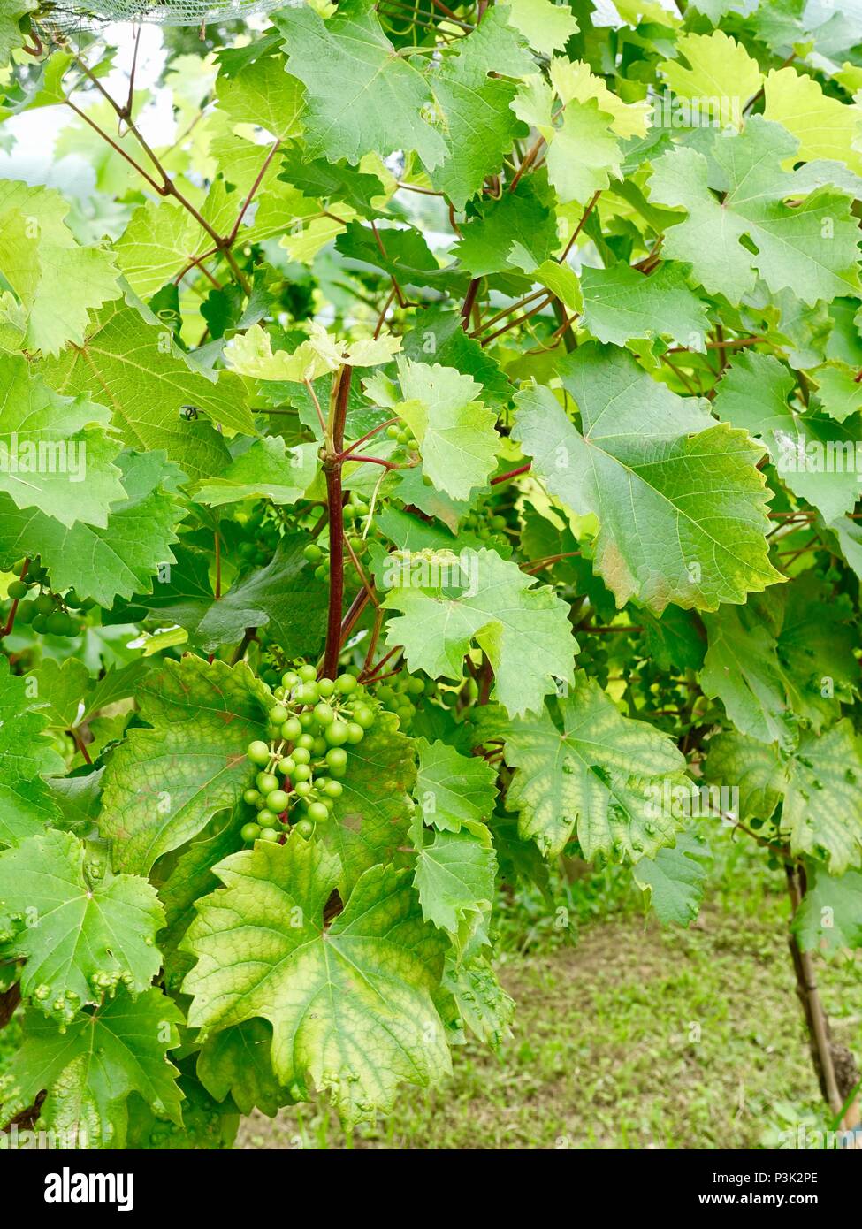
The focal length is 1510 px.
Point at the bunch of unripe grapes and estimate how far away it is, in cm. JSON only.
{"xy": [305, 752], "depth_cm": 71.1}
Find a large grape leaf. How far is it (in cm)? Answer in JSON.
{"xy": [321, 973], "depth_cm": 70.2}
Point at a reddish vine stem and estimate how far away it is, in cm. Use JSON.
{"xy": [335, 515], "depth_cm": 71.1}
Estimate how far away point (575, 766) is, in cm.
82.8
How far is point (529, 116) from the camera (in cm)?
77.6
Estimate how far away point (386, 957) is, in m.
0.712
